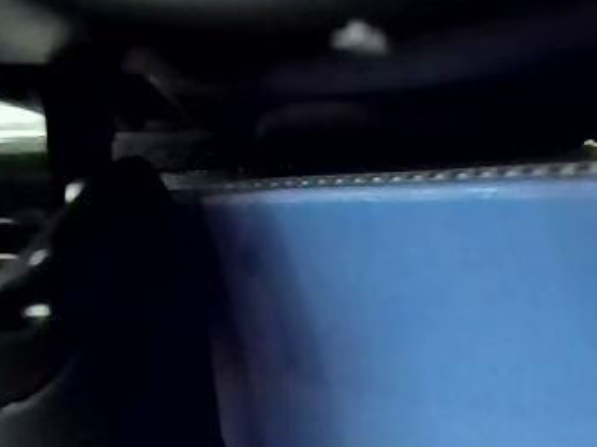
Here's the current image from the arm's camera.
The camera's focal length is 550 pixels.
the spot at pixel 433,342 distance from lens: 6 cm.
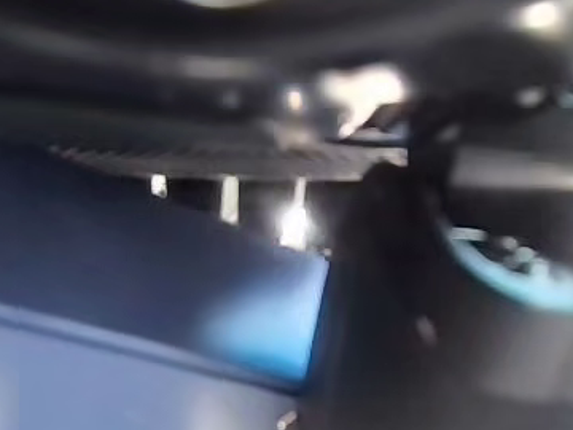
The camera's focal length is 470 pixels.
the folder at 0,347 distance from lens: 7 cm.
